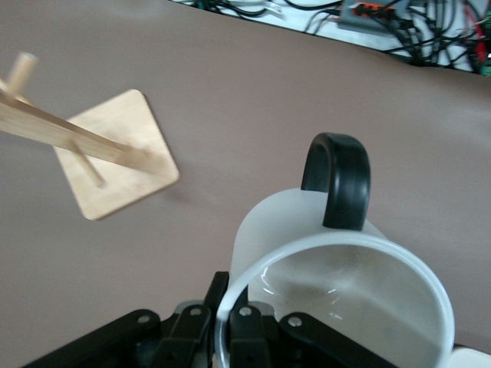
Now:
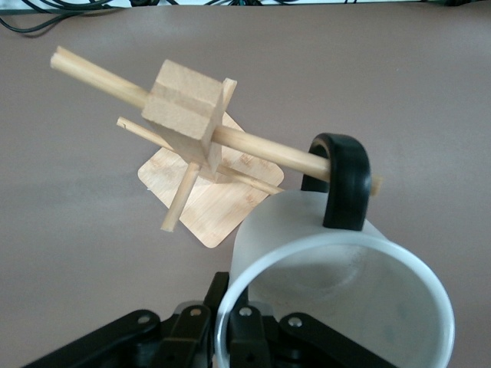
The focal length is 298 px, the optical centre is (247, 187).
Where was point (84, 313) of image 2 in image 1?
out of view
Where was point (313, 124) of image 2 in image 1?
[226, 137]
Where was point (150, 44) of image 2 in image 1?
[104, 21]
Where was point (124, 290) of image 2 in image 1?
[3, 230]
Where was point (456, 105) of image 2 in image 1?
[381, 164]
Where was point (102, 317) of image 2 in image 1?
out of view
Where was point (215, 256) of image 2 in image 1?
[92, 228]
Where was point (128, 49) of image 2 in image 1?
[83, 20]
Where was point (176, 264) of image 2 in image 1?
[55, 222]
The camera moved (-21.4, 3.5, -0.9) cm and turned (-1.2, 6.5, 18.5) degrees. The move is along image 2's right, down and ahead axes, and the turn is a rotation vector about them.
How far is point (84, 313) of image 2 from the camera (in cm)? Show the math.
In image 1: out of view, so can't triangulate
Depth ~ 42.4 cm
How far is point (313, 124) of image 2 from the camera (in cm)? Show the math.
In image 1: (226, 137)
Lens distortion: small
Corrected for the turn = (226, 137) rotated by (1.2, -6.5, -18.5) degrees = (176, 145)
Disparity in x = 176 - 313 = -137 px
Pixels from centre = 176 - 247 = -71 px
Depth = (focal length * move right - pixels from centre * move ahead) / disparity = (298 * (-21.4) - (-71) * (-0.9)) / (-137) = (-6377.2 - 63.9) / (-137) = -6441.1 / (-137) = 47.0 cm
